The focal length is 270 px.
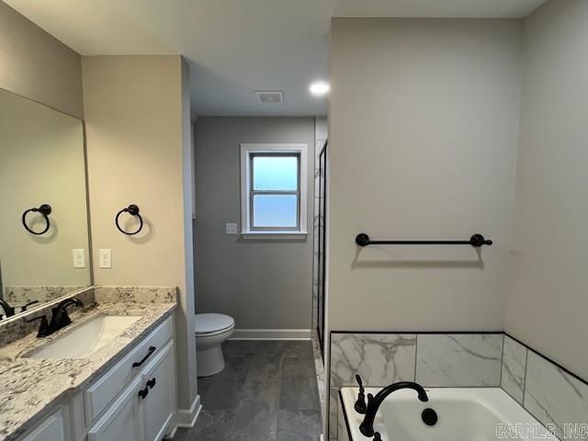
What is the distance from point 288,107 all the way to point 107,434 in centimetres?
253

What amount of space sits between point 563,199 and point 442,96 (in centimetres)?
70

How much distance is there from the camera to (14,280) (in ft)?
4.40

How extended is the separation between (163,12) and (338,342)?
1.86m

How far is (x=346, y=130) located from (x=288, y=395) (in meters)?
2.03

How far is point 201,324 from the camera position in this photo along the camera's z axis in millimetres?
2330

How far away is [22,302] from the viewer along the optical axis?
1360 mm

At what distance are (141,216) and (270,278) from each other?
60.8 inches

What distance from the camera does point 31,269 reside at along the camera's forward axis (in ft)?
4.68

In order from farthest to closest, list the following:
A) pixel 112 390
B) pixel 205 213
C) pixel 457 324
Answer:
pixel 205 213 → pixel 457 324 → pixel 112 390

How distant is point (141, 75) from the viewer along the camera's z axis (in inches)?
65.9

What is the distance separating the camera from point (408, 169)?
1.37 metres

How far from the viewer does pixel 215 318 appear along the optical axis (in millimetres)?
2475

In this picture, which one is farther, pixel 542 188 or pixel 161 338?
pixel 161 338

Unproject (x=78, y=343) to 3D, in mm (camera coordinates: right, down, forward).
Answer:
(-1144, 651, 1424)

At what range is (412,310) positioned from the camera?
4.67 ft

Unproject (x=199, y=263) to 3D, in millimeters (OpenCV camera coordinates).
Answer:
(-1020, 463, 2904)

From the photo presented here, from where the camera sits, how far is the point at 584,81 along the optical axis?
1039 millimetres

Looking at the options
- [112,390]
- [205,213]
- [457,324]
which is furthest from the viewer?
[205,213]

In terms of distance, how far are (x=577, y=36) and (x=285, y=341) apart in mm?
3032

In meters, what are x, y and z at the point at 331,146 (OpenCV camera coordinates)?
(0.19, -0.38, 1.36)

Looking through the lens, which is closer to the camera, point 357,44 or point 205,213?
point 357,44
